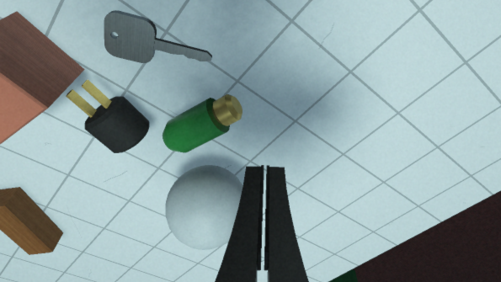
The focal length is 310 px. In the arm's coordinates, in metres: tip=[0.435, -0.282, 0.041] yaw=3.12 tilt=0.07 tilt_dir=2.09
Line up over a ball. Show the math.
Ball: pixel (204, 206)
Spot straight below the gripper: (262, 57)
Gap right in the image ≈ -0.035 m
Gap up in the image ≈ -0.080 m
Image right, in the arm's axes = (cos(yaw), sin(yaw)) = (cos(3.12), sin(3.12)) = (-1.000, 0.022)
Image up, in the arm's axes = (-sin(yaw), cos(yaw)) = (-0.022, -1.000)
Move = gap right * image right + gap up * image up = -0.035 * (-1.000, 0.022) + (-0.080) * (-0.022, -1.000) = (0.037, 0.079) m
Target = tip + move = (0.435, -0.282) + (0.037, 0.079) = (0.472, -0.203) m
Distance to move = sqrt(0.037^2 + 0.079^2) = 0.087 m
Already lined up (within 0.02 m)? 0.087 >= 0.02, so no
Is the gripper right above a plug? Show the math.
Plug: pixel (201, 123)
Spot straight below the gripper: (262, 57)
Gap right in the image ≈ -0.035 m
Gap up in the image ≈ -0.033 m
Image right, in the arm's axes = (cos(yaw), sin(yaw)) = (cos(3.12), sin(3.12)) = (-1.000, 0.022)
Image up, in the arm's axes = (-sin(yaw), cos(yaw)) = (-0.022, -1.000)
Move = gap right * image right + gap up * image up = -0.035 * (-1.000, 0.022) + (-0.033) * (-0.022, -1.000) = (0.036, 0.032) m
Target = tip + move = (0.435, -0.282) + (0.036, 0.032) = (0.471, -0.250) m
Distance to move = sqrt(0.036^2 + 0.032^2) = 0.048 m
Lined up (within 0.02 m)? 0.048 >= 0.02, so no
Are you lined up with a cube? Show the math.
Cube: pixel (29, 73)
Spot straight below the gripper: (262, 57)
Gap right in the image ≈ -0.114 m
Gap up in the image ≈ 0.004 m
Image right, in the arm's axes = (cos(yaw), sin(yaw)) = (cos(3.12), sin(3.12)) = (-1.000, 0.022)
Image up, in the arm's axes = (-sin(yaw), cos(yaw)) = (-0.022, -1.000)
Move = gap right * image right + gap up * image up = -0.114 * (-1.000, 0.022) + 0.004 * (-0.022, -1.000) = (0.114, -0.007) m
Target = tip + move = (0.435, -0.282) + (0.114, -0.007) = (0.549, -0.289) m
Distance to move = sqrt(0.114^2 + (-0.007)^2) = 0.114 m
Lined up (within 0.02 m)? 0.114 >= 0.02, so no
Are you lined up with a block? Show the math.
Block: pixel (27, 222)
Spot straight below the gripper: (262, 57)
Gap right in the image ≈ -0.183 m
Gap up in the image ≈ -0.137 m
Image right, in the arm's axes = (cos(yaw), sin(yaw)) = (cos(3.12), sin(3.12)) = (-1.000, 0.022)
Image up, in the arm's axes = (-sin(yaw), cos(yaw)) = (-0.022, -1.000)
Move = gap right * image right + gap up * image up = -0.183 * (-1.000, 0.022) + (-0.137) * (-0.022, -1.000) = (0.186, 0.133) m
Target = tip + move = (0.435, -0.282) + (0.186, 0.133) = (0.621, -0.149) m
Distance to move = sqrt(0.186^2 + 0.133^2) = 0.229 m
Lined up (within 0.02 m)? 0.229 >= 0.02, so no
